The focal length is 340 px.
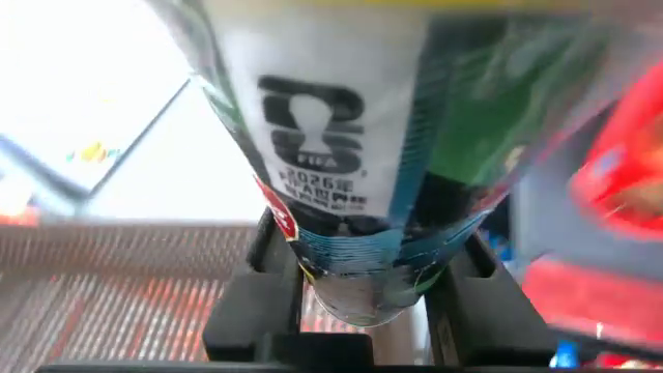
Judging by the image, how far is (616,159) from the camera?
208 mm

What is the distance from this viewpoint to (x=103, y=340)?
0.37m

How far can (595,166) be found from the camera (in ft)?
0.72

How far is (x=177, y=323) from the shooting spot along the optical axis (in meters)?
0.37

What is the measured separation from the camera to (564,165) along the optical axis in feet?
0.82

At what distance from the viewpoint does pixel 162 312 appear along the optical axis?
1.236 feet

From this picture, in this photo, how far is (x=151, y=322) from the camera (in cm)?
37.3

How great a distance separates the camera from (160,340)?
1.187 ft

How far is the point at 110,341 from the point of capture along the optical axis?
36.7 cm
